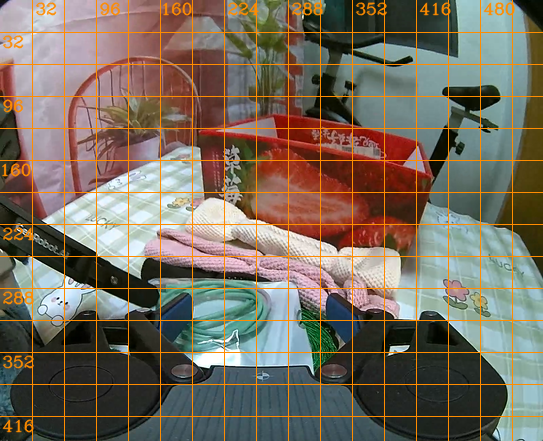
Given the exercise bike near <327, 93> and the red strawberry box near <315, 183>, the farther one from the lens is the exercise bike.
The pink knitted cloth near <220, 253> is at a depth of twenty-six centimetres.
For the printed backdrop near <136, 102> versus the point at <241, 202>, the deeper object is the printed backdrop near <136, 102>.
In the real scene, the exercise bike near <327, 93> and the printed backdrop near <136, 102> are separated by eighty-four centimetres, point to point.
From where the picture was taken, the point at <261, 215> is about thirty-five centimetres away.
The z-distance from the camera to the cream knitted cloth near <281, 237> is twenty-eight centimetres.
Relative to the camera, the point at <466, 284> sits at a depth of twenty-five centimetres.
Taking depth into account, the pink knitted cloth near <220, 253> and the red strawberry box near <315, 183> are thirteen centimetres apart.
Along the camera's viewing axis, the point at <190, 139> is seventy-five centimetres out.
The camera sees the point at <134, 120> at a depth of fifty-nine centimetres.
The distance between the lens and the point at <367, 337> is seven centimetres.
